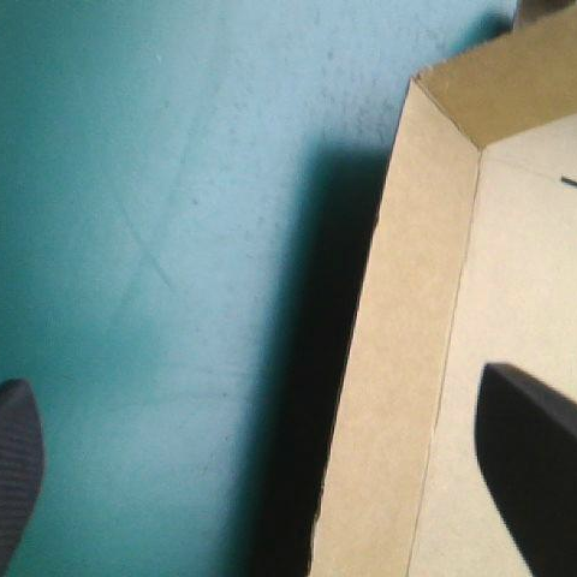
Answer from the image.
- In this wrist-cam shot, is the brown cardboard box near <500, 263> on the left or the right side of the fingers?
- Right
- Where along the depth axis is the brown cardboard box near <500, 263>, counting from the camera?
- 34.6cm
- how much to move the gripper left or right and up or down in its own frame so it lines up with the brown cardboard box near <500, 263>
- 14.5cm to the right, 5.3cm down
